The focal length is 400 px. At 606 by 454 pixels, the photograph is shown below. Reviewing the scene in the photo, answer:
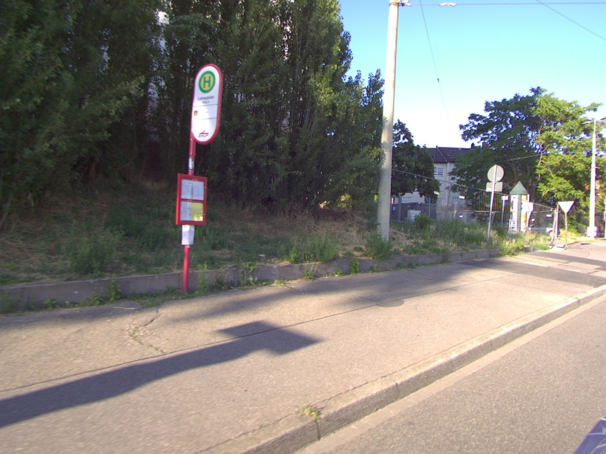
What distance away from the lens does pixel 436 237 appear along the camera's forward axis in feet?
43.0

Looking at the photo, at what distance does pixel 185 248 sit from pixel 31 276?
2765mm

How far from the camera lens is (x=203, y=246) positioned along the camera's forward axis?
7.89 metres

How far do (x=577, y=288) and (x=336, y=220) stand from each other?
6168mm

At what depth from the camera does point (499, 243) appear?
1439cm

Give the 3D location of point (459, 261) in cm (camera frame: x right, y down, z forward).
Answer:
(452, 95, 1171)

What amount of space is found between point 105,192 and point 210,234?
2656 millimetres

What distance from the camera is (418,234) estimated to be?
13.0 m

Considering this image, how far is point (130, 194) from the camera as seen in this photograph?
9156mm

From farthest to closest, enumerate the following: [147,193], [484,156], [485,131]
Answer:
[485,131], [484,156], [147,193]

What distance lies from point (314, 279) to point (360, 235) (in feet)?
14.1

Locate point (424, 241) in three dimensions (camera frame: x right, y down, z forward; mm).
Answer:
(3712, 421, 12306)

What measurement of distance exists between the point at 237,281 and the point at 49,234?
10.9 ft

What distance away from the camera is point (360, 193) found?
13050 mm

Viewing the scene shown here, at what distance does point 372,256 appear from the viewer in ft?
30.9

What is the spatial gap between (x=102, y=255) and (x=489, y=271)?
28.8ft

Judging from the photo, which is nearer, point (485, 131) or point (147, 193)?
point (147, 193)

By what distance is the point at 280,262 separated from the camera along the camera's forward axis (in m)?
7.81

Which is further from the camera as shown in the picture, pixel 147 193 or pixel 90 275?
pixel 147 193

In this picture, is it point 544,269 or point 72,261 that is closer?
point 72,261

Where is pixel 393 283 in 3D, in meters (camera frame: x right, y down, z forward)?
(1.75, 1.06, 7.78)

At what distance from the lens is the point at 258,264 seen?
7.31m

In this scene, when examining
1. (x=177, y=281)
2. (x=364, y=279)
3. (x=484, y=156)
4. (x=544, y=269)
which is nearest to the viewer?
(x=177, y=281)
